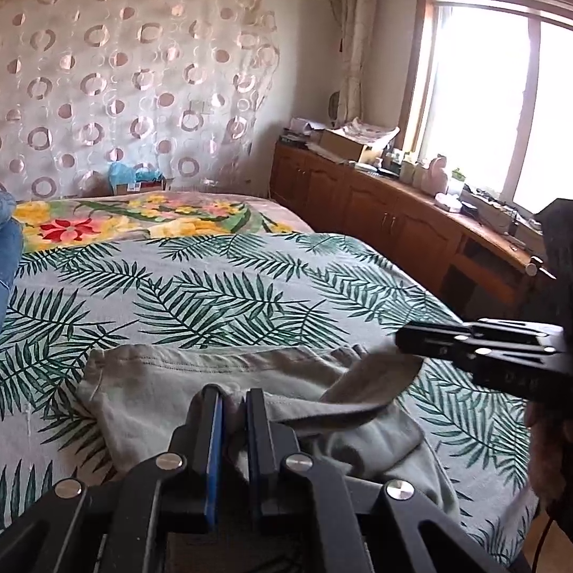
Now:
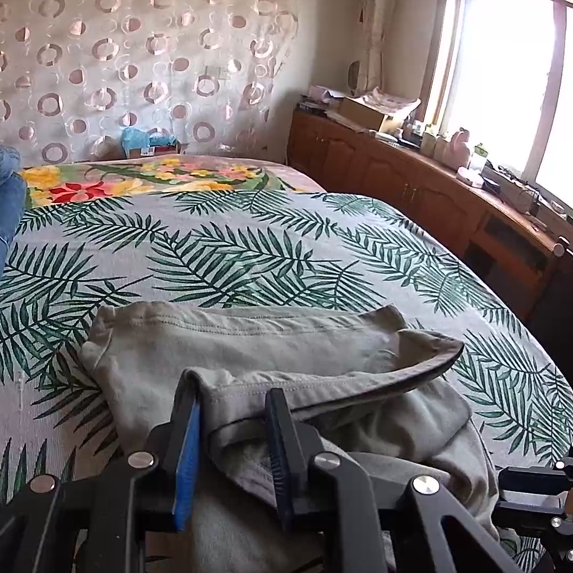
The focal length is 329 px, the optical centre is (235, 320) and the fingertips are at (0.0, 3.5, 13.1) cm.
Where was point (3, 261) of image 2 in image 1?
[5, 304]
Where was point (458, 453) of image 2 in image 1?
[410, 470]
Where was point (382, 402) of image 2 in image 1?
[337, 426]
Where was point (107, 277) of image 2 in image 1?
[99, 321]
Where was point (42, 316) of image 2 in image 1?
[43, 356]
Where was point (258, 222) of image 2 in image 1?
[233, 266]
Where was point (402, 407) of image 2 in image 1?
[354, 430]
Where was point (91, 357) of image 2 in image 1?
[86, 394]
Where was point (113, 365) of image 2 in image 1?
[104, 400]
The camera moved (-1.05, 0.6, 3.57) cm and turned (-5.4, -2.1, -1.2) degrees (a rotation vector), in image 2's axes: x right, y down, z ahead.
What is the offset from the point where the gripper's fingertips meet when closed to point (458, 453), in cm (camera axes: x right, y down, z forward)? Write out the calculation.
In image 1: (410, 470)
Lens distortion: too large to triangulate
Estimated depth ≈ 14.5 cm
Right of the camera ≈ 12.9 cm
Down from the camera ≈ 7.7 cm
From the fingertips = (right, down, depth) − fingertips = (12.9, 7.7, 14.5) − (0.0, 3.5, 13.1) = (12.9, 4.2, 1.4) cm
Between the fingers? no
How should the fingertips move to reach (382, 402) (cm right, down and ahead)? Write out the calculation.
In image 1: (337, 426)
Lens distortion: too large to triangulate
Estimated depth ≈ 16.3 cm
Right of the camera ≈ 8.0 cm
Down from the camera ≈ 4.5 cm
From the fingertips = (right, down, depth) − fingertips = (8.0, 4.5, 16.3) − (0.0, 3.5, 13.1) = (8.0, 1.0, 3.2) cm
Between the fingers? no
